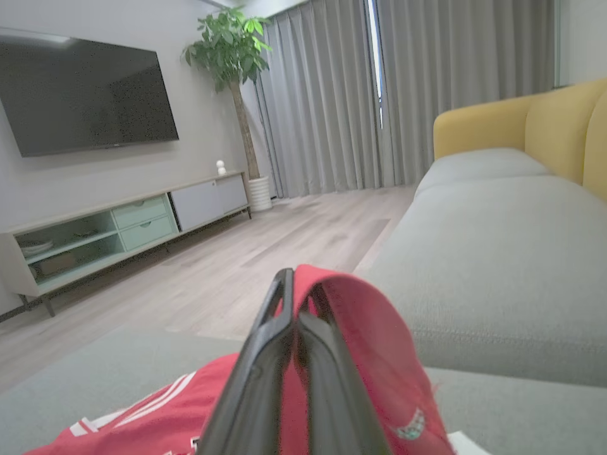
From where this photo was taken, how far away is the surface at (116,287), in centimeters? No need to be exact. Around 190 cm.
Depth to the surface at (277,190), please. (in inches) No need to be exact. Around 164 in.
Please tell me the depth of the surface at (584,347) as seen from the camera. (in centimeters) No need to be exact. Around 38 cm.
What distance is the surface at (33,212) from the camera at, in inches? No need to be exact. Around 72 in.
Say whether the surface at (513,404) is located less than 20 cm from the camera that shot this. No.
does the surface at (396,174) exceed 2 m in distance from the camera Yes.
